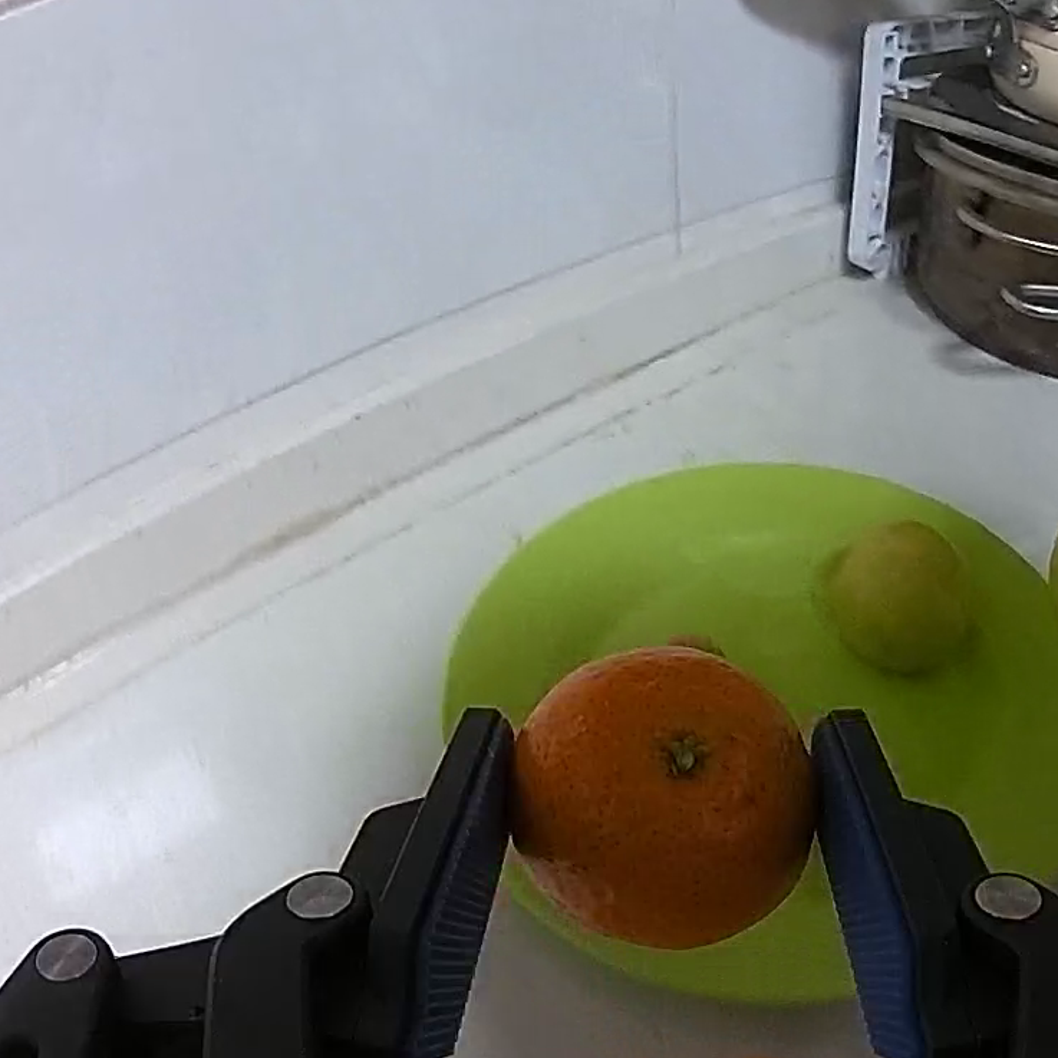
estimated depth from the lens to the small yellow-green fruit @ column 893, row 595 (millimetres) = 284
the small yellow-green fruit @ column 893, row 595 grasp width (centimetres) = 5
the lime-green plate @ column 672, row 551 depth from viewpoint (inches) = 14
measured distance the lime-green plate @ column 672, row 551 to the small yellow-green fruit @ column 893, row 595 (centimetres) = 10
